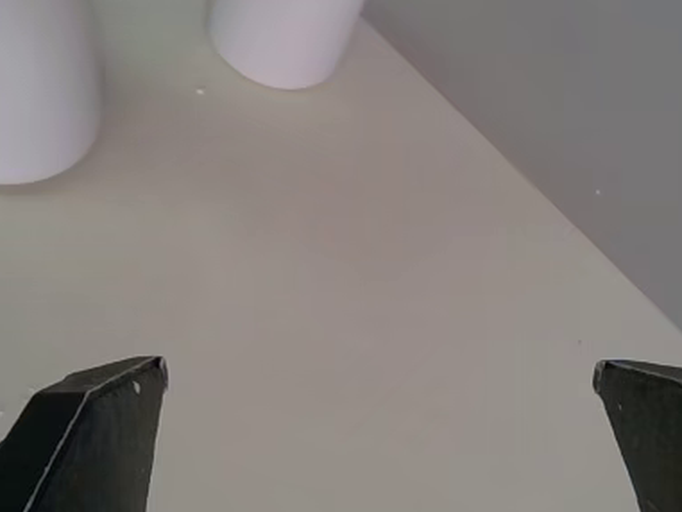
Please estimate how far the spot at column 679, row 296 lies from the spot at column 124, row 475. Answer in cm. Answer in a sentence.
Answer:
I get 40.4 cm.
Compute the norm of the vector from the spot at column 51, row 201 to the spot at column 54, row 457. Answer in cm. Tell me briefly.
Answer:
Around 26.5 cm, point to point.
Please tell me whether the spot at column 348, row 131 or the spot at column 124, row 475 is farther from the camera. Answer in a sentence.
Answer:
It would be the spot at column 348, row 131.
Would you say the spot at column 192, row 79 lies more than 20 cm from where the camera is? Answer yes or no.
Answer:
Yes
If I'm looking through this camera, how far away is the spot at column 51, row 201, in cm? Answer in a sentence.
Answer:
It's roughly 30.7 cm from the lens.
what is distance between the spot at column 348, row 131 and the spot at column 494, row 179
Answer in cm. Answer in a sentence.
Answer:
That's roughly 9.1 cm.
